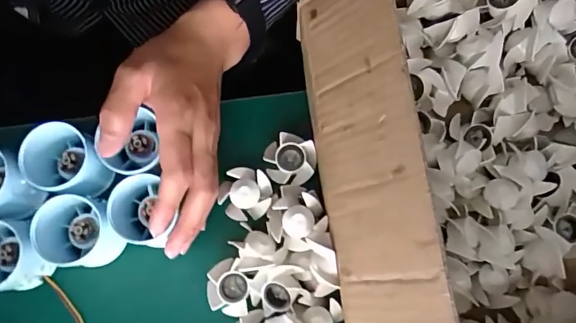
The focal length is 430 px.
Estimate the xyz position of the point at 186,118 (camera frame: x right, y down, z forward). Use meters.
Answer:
(-0.071, -0.030, 0.302)

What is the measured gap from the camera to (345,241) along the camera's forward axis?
298mm

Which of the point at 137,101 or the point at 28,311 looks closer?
the point at 137,101

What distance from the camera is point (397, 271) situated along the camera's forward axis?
262 mm

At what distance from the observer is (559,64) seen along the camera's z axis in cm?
35.0

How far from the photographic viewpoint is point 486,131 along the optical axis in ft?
1.164

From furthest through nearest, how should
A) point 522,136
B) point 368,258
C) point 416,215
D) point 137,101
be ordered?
point 522,136 > point 137,101 > point 368,258 > point 416,215

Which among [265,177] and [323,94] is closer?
[323,94]

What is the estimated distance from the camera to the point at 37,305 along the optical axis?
364 millimetres

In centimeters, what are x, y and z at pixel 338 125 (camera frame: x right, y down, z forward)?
(3.6, -2.5, 30.4)

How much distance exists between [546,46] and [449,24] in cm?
8.6

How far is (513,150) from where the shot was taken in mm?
336

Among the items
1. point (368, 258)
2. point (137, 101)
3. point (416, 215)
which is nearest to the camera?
point (416, 215)

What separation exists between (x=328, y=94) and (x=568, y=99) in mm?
198

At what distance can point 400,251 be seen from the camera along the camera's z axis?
0.857ft

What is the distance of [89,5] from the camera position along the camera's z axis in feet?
1.698

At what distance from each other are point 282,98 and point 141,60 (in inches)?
4.95

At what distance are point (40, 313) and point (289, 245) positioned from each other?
0.222 meters

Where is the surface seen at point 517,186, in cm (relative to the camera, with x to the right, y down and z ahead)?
(17.6, 1.9, 32.8)

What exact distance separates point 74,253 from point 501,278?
342 mm

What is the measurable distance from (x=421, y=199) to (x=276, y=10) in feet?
0.758

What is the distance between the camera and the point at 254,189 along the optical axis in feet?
1.164

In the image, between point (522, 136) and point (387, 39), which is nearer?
point (387, 39)
